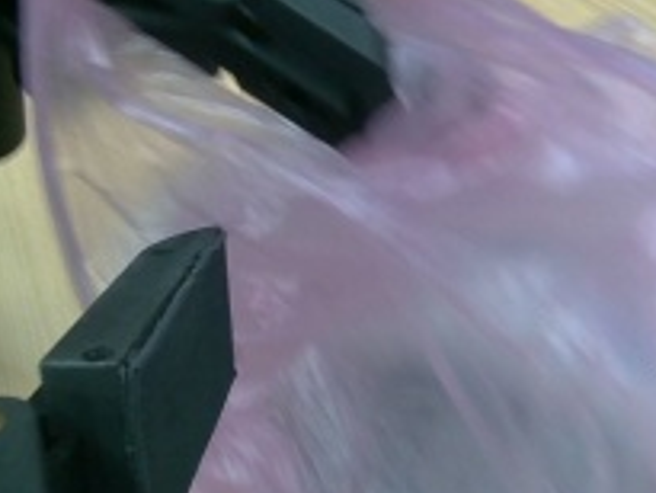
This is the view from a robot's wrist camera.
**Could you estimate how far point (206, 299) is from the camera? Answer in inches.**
3.5in

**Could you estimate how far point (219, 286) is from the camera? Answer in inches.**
3.7in

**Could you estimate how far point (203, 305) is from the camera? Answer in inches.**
3.5in

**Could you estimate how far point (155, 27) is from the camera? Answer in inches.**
5.1in

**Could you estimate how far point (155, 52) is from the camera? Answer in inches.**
5.2in

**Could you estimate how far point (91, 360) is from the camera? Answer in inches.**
2.7in

